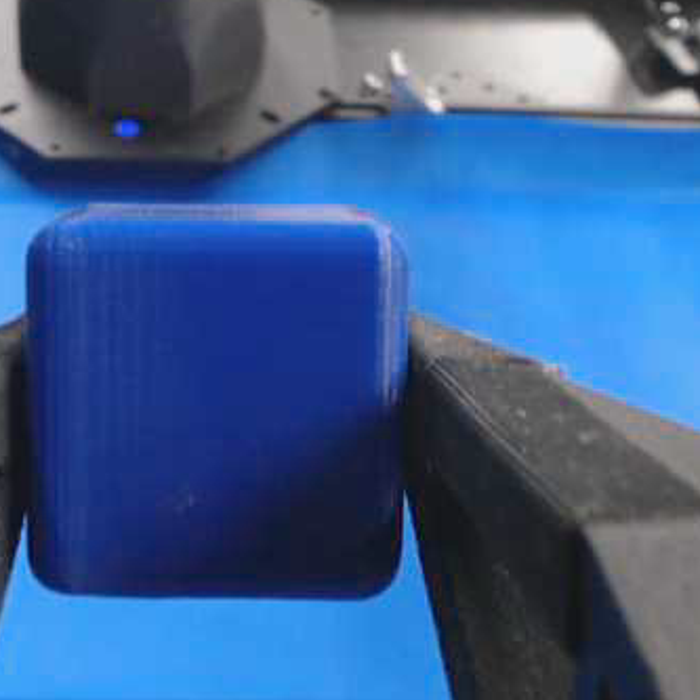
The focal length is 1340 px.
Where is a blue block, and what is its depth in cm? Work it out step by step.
Position in the image: (219, 347)
Edges: (32, 401), (398, 401)
Apparent size = 398 - 32 = 366 px
Actual size ≈ 3.9 cm
Depth = focal length × actual size / apparent size = 1340 × 3.9 / 366 = 14.3 cm
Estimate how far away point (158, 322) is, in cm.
13.7
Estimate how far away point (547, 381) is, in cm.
12.9
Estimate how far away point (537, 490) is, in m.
0.10
